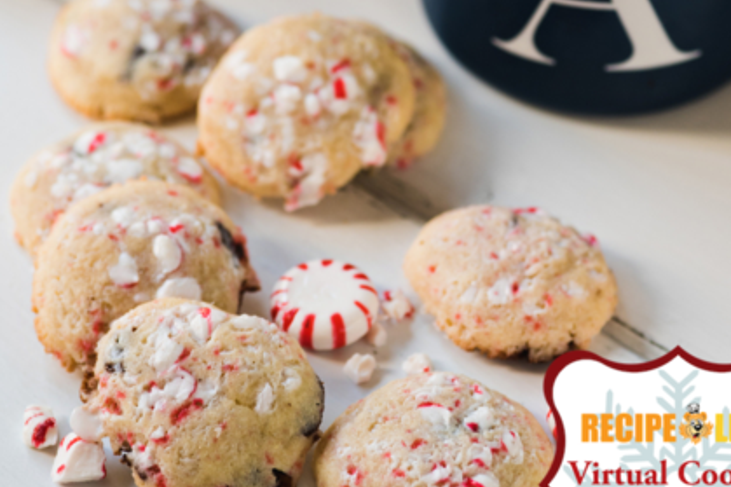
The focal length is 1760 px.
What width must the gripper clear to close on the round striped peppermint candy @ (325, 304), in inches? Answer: approx. 1.0in
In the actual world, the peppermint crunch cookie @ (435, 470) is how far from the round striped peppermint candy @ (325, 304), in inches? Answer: approx. 2.2in
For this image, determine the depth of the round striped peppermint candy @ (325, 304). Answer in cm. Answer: approx. 40.7cm
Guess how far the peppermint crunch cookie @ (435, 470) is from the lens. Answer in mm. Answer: approx. 366mm
